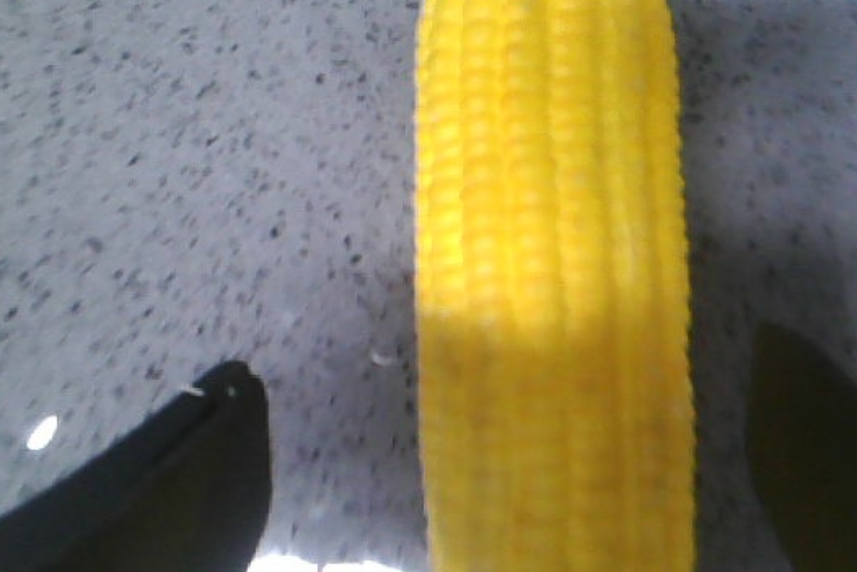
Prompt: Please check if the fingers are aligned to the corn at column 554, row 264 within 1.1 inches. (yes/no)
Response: Yes

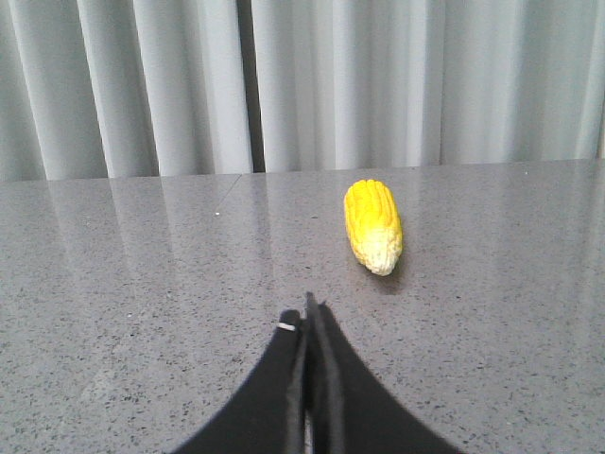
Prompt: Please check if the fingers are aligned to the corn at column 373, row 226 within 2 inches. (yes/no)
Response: No

